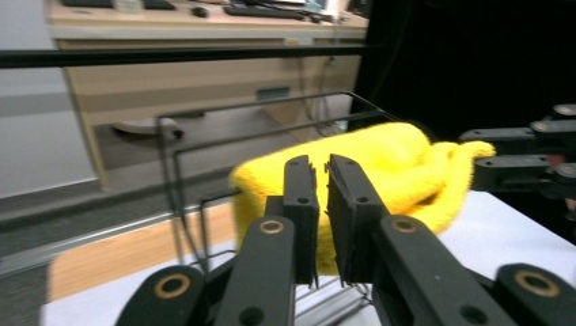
[INFO] distance camera to the spot at (552, 166): 16.4 centimetres.
[INFO] real distance the towel at (400, 163) to the spot at (160, 212): 133.5 centimetres.
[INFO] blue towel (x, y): Blue towel not visible.
[INFO] the spot at (21, 237) camera depth: 114.3 centimetres.
